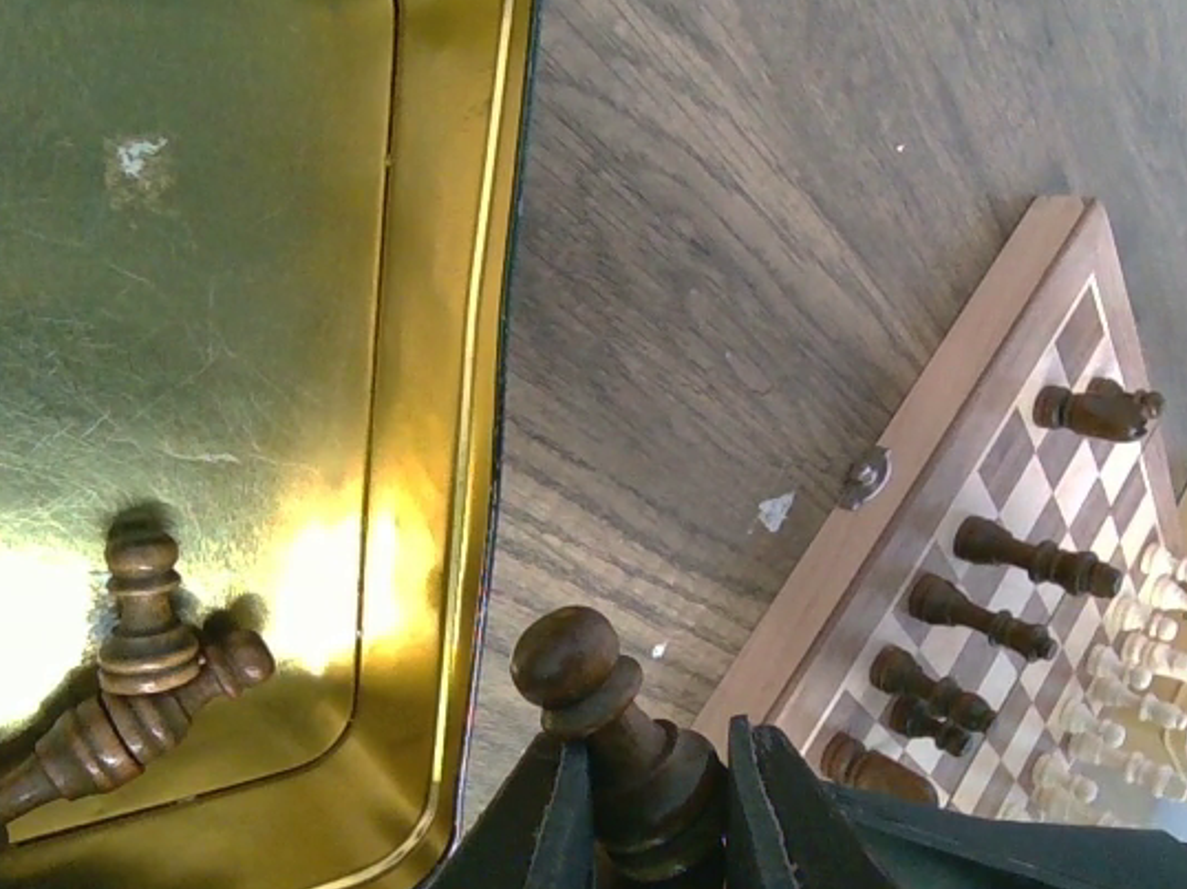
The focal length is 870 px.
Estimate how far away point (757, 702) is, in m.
0.274
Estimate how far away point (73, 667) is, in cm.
15.6
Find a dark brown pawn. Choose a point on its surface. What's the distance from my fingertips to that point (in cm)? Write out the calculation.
Where the fingertips would meet: at (660, 777), depth ~ 9.5 cm
Dark brown pawn: at (938, 603), depth ~ 30.3 cm
Forward = object depth - fingertip depth = 30.3 - 9.5 = 20.8 cm
Right of the fingertips ~ 9.9 cm
Down from the fingertips ~ 1.5 cm
Distance = sqrt(forward**2 + right**2 + down**2) = sqrt(20.8**2 + 9.9**2 + 1.5**2) = 23.1 cm
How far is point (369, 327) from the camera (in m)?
0.176
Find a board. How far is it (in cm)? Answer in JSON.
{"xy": [1046, 320], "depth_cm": 31.9}
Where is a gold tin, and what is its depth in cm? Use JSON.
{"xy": [232, 140], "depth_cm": 15.1}
